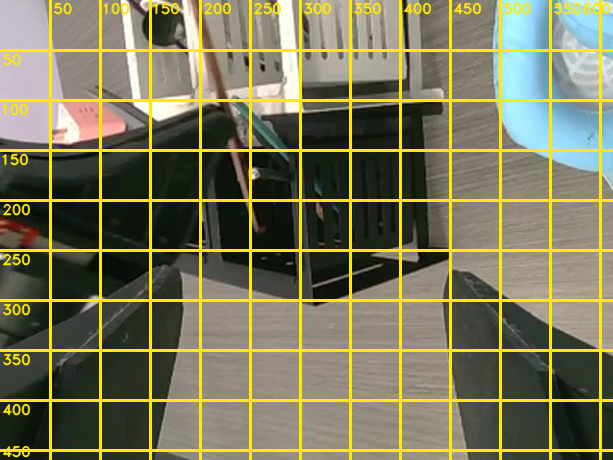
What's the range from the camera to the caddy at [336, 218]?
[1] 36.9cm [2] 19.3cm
1

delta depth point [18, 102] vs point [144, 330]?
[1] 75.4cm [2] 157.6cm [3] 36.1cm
1

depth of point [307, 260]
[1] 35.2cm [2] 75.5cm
1

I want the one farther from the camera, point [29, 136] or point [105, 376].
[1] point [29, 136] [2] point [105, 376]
1

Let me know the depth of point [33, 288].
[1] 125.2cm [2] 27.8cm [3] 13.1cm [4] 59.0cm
2

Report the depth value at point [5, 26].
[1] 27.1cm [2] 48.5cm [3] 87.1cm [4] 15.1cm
3

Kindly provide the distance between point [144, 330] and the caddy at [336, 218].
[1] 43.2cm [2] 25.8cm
2

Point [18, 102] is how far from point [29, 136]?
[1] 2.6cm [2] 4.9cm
2

